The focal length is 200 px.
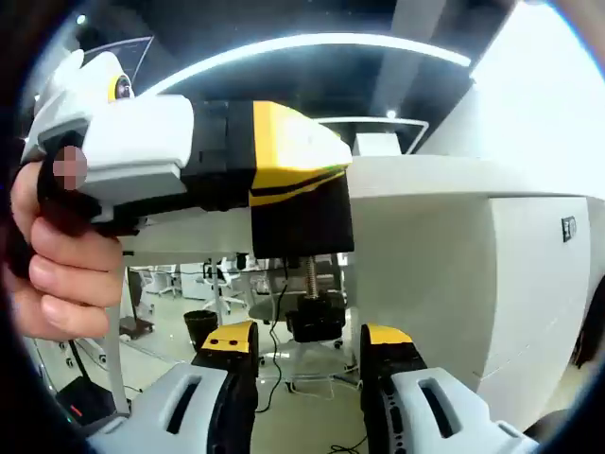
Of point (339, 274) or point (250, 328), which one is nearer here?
point (250, 328)

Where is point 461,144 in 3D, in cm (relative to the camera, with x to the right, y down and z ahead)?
(220.1, -123.6, 213.9)

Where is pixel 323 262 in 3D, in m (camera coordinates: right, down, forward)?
(0.075, 0.225, 1.295)

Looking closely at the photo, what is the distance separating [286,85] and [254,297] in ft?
8.88

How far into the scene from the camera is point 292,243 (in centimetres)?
9.5

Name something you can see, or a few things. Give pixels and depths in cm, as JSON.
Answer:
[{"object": "black clamp fixture", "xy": [302, 223], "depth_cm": 9.6}, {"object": "white desk", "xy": [425, 180], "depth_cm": 9.8}, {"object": "black knob", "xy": [316, 324], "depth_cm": 9.6}]

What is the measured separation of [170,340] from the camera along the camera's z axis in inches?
47.16

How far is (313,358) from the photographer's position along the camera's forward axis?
3.300 feet

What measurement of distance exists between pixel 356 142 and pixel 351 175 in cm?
350.5

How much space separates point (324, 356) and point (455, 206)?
1.20 m

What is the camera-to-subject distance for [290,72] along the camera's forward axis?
2043 mm

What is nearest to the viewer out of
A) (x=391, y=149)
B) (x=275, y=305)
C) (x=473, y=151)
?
(x=275, y=305)

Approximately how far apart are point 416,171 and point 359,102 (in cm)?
334.8

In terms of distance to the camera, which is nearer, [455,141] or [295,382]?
[295,382]

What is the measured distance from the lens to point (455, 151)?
7.695 ft

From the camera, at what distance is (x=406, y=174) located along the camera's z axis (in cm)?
9.9

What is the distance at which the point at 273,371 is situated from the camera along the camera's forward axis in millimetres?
904

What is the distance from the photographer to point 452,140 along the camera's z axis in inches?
92.76
